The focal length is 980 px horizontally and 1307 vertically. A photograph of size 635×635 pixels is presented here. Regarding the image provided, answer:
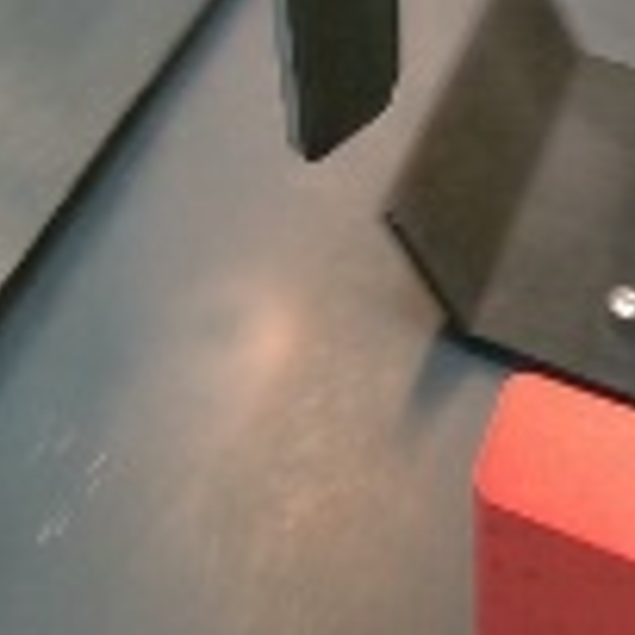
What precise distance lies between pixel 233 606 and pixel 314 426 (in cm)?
5.2

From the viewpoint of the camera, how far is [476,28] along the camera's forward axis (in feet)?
1.12

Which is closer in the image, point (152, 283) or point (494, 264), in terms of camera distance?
point (494, 264)

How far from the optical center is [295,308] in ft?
1.10

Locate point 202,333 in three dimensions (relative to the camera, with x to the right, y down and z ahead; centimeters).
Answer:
(-3.7, 0.5, 33.5)

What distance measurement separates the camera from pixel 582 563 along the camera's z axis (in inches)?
6.38

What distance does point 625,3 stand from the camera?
40.4 cm

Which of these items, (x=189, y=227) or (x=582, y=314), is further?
(x=189, y=227)

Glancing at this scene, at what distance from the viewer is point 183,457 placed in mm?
308

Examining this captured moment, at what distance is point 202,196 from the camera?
371 millimetres

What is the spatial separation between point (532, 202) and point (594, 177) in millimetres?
24

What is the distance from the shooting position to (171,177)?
0.38m

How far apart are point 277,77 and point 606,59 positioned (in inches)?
5.14

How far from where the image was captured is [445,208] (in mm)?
315

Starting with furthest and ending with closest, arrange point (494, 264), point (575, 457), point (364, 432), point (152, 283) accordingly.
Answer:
point (152, 283) > point (494, 264) > point (364, 432) > point (575, 457)

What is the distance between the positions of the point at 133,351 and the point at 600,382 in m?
0.15

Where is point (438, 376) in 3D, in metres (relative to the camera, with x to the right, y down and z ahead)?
(0.039, 0.014, 0.312)

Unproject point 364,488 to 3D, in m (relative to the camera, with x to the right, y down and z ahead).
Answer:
(0.014, 0.039, 0.293)

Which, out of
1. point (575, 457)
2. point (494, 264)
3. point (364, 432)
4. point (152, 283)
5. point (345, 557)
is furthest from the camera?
point (152, 283)

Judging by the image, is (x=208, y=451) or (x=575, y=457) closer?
(x=575, y=457)

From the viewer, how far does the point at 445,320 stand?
32.4 cm

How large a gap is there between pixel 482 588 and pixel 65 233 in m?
0.23

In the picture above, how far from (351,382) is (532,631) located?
141mm
